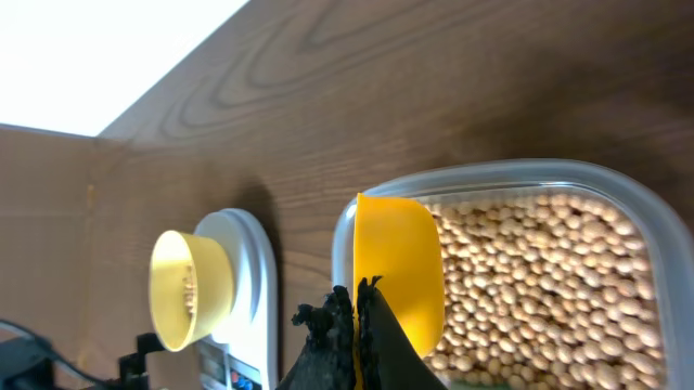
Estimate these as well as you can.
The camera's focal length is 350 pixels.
Tell me the sideways offset of the yellow scoop at [396, 236] relative to the end effector. Use mm.
Answer: From here, 17 mm right.
The white scale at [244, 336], left or right of the fingertips, and how much? Use mm.
Answer: It comes to 106 mm left.
For pointing straight at the white scale, is the needed shift up or down in the camera frame?
Answer: That's a move down.
